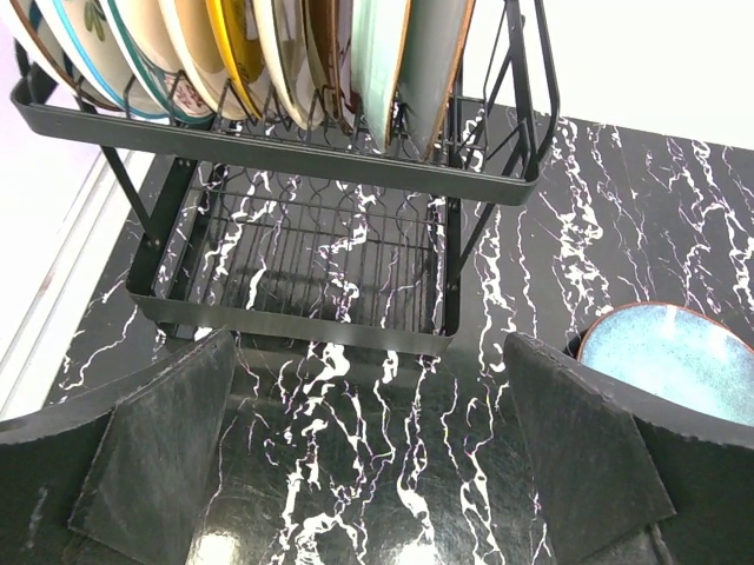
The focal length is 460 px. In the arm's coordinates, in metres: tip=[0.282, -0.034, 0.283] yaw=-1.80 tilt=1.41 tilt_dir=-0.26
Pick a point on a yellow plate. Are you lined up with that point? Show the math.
Yellow plate: pixel (233, 26)
Spot straight below the gripper: (330, 476)
Offset right in the image ≈ -0.068 m
Offset up in the image ≈ 0.152 m
Image right, in the arm's axes = (cos(yaw), sin(yaw)) = (cos(-1.80), sin(-1.80)) = (-0.227, -0.974)
Image up, in the arm's axes = (-sin(yaw), cos(yaw)) = (0.974, -0.227)
Move = offset right * image right + offset up * image up = -0.068 * (-0.227, -0.974) + 0.152 * (0.974, -0.227) = (0.163, 0.032) m
Goal = tip + move = (0.282, -0.034) + (0.163, 0.032) = (0.445, -0.002) m
Length of the move = sqrt(0.163^2 + 0.032^2) = 0.166 m
Lined up (within 0.02 m)? 0.166 >= 0.02, so no
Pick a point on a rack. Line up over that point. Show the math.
Rack: pixel (263, 246)
Spot straight below the gripper: (330, 476)
Offset right in the image ≈ -0.084 m
Offset up in the image ≈ 0.225 m
Image right, in the arm's axes = (cos(yaw), sin(yaw)) = (cos(-1.80), sin(-1.80)) = (-0.227, -0.974)
Image up, in the arm's axes = (-sin(yaw), cos(yaw)) = (0.974, -0.227)
Move = offset right * image right + offset up * image up = -0.084 * (-0.227, -0.974) + 0.225 * (0.974, -0.227) = (0.238, 0.031) m
Goal = tip + move = (0.282, -0.034) + (0.238, 0.031) = (0.520, -0.003) m
Length of the move = sqrt(0.238^2 + 0.031^2) = 0.240 m
Lined up before the move (within 0.02 m)? 0.240 >= 0.02, so no
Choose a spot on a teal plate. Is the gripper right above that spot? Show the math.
Teal plate: pixel (663, 350)
Spot straight below the gripper: (330, 476)
Offset right in the image ≈ 0.337 m
Offset up in the image ≈ 0.127 m
Image right, in the arm's axes = (cos(yaw), sin(yaw)) = (cos(-1.80), sin(-1.80)) = (-0.227, -0.974)
Image up, in the arm's axes = (-sin(yaw), cos(yaw)) = (0.974, -0.227)
Move = offset right * image right + offset up * image up = 0.337 * (-0.227, -0.974) + 0.127 * (0.974, -0.227) = (0.047, -0.357) m
Goal = tip + move = (0.282, -0.034) + (0.047, -0.357) = (0.329, -0.391) m
Length of the move = sqrt(0.047^2 + (-0.357)^2) = 0.360 m
Lined up (within 0.02 m)? 0.360 >= 0.02, so no
